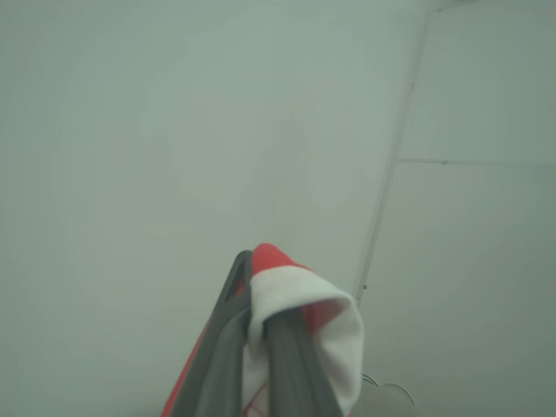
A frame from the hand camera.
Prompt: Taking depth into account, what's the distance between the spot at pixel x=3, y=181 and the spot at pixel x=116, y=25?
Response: Roughly 24.6 cm

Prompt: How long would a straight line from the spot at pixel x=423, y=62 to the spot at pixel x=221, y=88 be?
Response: Roughly 66.3 cm

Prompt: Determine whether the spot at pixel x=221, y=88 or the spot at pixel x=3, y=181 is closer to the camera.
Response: The spot at pixel x=3, y=181

